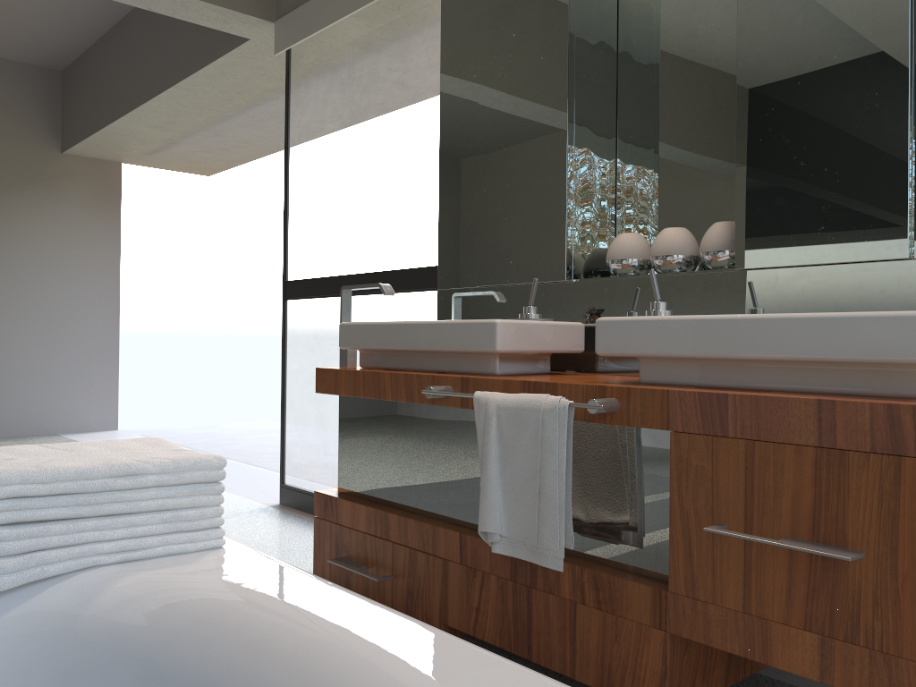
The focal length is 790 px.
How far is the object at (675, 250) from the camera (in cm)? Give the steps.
Endpoints: (649, 250), (699, 250)
Real size ≈ 13.8 cm
Size in the image = 699 - 649 = 50 px
Depth = focal length × real size / size in the image = 790 × 13.8 / 50 = 218.0 cm
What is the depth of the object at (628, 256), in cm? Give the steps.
Endpoints: (606, 253), (650, 253)
Real size ≈ 12.8 cm
Size in the image = 650 - 606 = 44 px
Depth = focal length × real size / size in the image = 790 × 12.8 / 44 = 229.8 cm
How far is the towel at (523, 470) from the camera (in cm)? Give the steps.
Endpoints: (523, 394), (525, 560)
Real size ≈ 37.2 cm
Size in the image = √((525 - 523)² + (560 - 394)²) = 166 px
Depth = focal length × real size / size in the image = 790 × 37.2 / 166 = 177.0 cm
